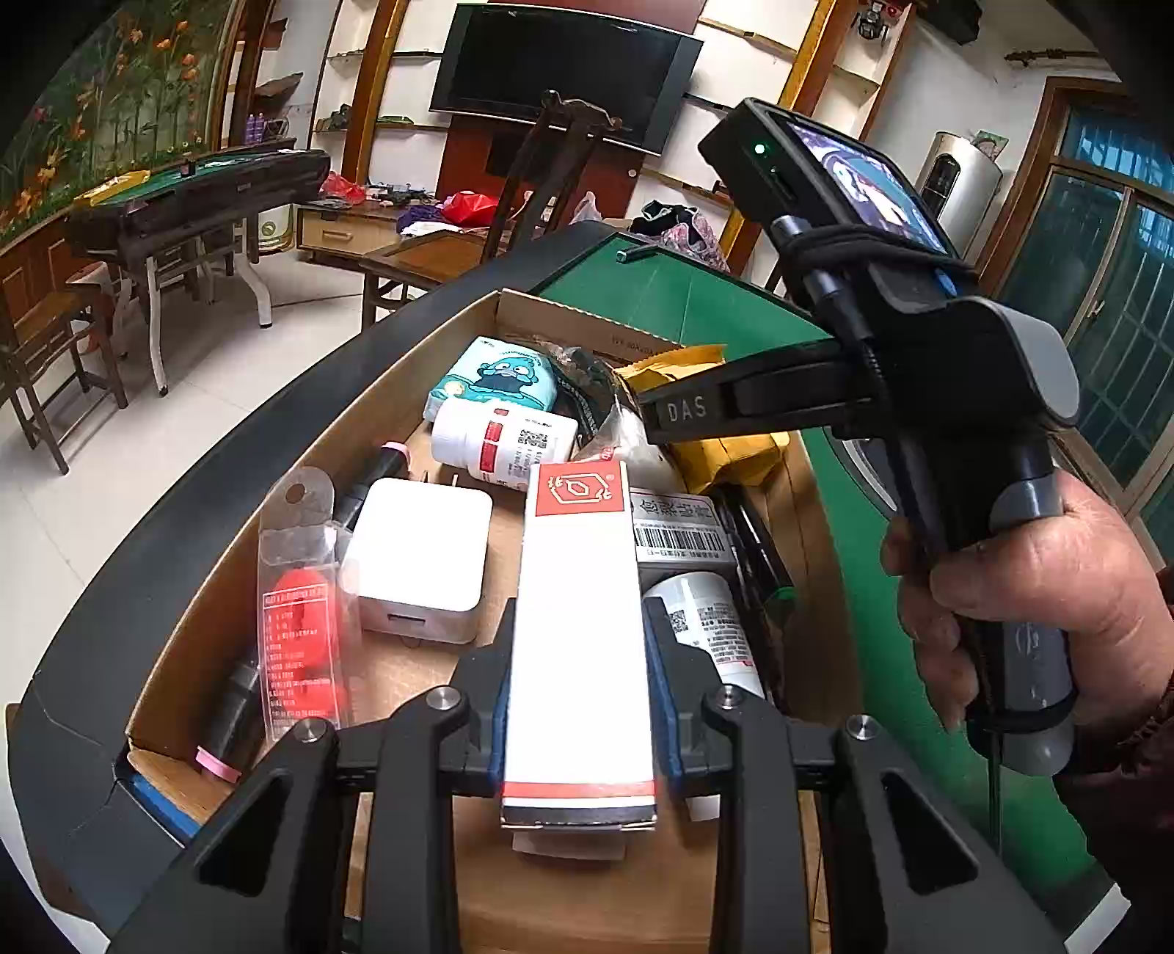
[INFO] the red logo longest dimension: 23 mm
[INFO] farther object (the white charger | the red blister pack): The white charger
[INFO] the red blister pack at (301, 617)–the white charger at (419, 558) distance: 42 mm
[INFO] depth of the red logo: 124 mm
